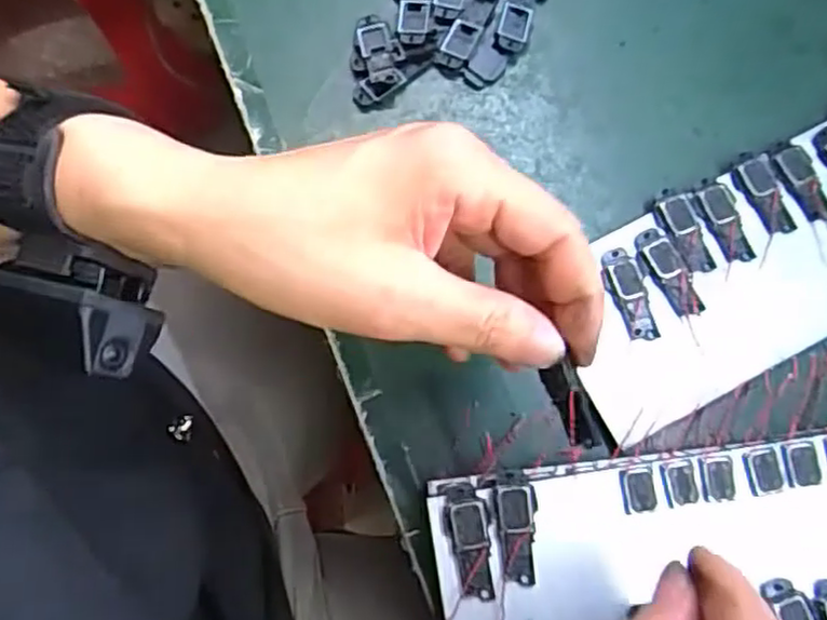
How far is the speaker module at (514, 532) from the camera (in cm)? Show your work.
Opposite edges: (511, 477), (525, 586)
Actual size: about 4.0 cm
Size in pixels = sqrt((525 - 511)^2 + (586 - 477)^2) = 110 px
Focal length: about 730 px
Depth = focal length * actual size / size in pixels = 730 * 4.0 / 110 = 26.5 cm
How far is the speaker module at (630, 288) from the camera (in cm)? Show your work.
Opposite edges: (611, 249), (646, 340)
Actual size: about 4.0 cm
Size in pixels = sqrt((646 - 611)^2 + (340 - 249)^2) = 97 px
Depth = focal length * actual size / size in pixels = 730 * 4.0 / 97 = 30.1 cm
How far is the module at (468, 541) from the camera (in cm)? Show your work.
Opposite edges: (462, 482), (472, 597)
Actual size: about 4.2 cm
Size in pixels = sqrt((472 - 462)^2 + (597 - 482)^2) = 115 px
Depth = focal length * actual size / size in pixels = 730 * 4.2 / 115 = 26.7 cm
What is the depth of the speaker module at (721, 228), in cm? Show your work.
Opposite edges: (709, 183), (743, 261)
Actual size: about 3.6 cm
Size in pixels = sqrt((743 - 709)^2 + (261 - 183)^2) = 85 px
Depth = focal length * actual size / size in pixels = 730 * 3.6 / 85 = 30.9 cm
